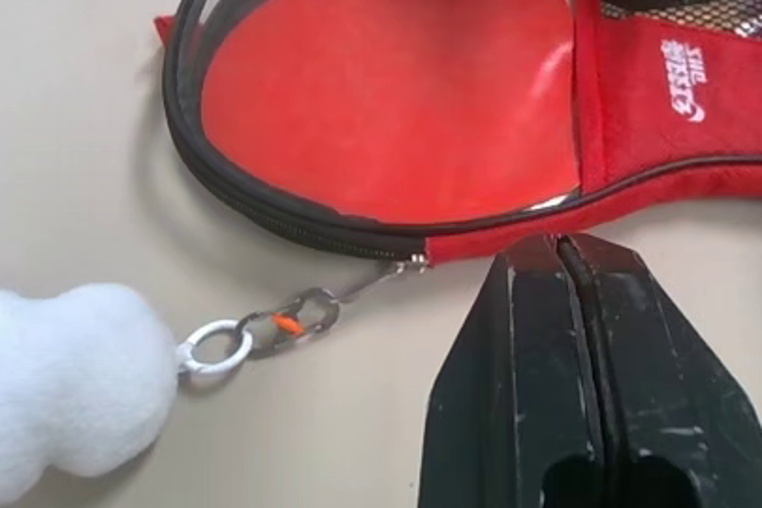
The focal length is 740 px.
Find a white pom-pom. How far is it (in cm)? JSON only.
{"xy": [15, 384], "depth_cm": 17.9}
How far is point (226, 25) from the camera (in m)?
0.28
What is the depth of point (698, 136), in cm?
24.9
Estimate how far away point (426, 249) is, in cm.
23.1
